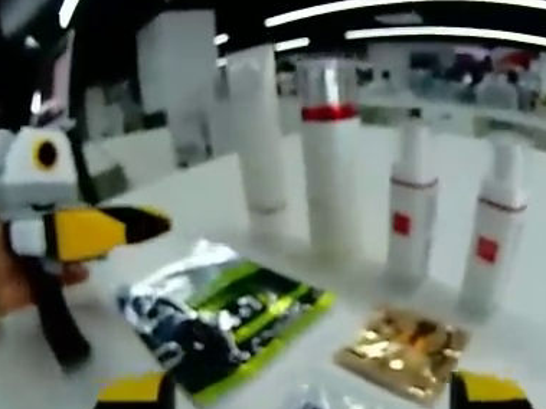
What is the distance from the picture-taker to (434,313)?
17.6 cm

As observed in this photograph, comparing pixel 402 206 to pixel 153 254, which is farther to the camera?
pixel 153 254

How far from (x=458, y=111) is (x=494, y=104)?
1.045 metres

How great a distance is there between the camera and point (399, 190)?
0.188m

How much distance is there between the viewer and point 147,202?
1.680 ft

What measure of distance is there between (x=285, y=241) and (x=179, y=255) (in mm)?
113

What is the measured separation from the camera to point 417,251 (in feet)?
0.639

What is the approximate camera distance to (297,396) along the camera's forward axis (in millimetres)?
138

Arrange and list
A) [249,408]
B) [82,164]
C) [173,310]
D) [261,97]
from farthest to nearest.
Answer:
[82,164] > [261,97] > [173,310] > [249,408]

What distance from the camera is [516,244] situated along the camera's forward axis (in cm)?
14.2

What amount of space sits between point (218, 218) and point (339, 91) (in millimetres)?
232

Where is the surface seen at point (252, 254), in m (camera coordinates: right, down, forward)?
(-0.020, 0.047, 0.289)

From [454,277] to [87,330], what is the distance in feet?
1.014

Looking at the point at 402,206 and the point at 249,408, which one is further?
the point at 402,206

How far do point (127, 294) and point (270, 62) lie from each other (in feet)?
0.790

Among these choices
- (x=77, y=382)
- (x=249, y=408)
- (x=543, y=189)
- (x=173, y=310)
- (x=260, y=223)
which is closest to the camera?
(x=249, y=408)

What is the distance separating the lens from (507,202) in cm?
13.1

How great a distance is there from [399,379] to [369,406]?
24 mm

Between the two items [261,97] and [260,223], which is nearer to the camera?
[261,97]

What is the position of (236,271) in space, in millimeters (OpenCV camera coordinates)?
(-32, 57, 258)

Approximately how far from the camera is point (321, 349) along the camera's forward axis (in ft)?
0.550

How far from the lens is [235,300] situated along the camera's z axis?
21.9cm

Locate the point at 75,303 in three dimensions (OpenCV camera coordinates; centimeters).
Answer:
(-20.2, 8.9, 25.0)
